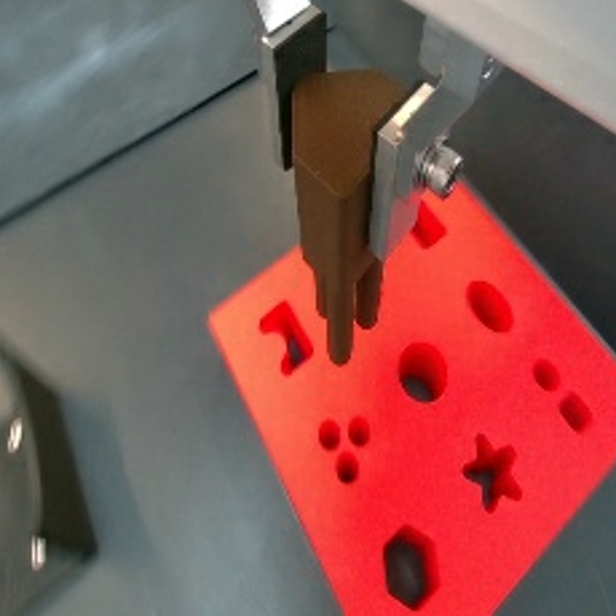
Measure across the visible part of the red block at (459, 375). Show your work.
True span ≈ 22.8 cm
Endpoints: (296, 506), (559, 296)
Span in pixels = sqrt((559 - 296)^2 + (506 - 296)^2) = 337 px
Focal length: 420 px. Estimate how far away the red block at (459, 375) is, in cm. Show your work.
Depth = focal length * true span / span in pixels = 420 * 22.8 / 337 = 28.4 cm
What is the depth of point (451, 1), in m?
0.074
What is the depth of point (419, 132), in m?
0.110
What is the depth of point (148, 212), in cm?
43.3
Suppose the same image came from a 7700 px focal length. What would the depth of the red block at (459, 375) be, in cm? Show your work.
Depth = focal length * true span / span in pixels = 7700 * 22.8 / 337 = 520.9 cm
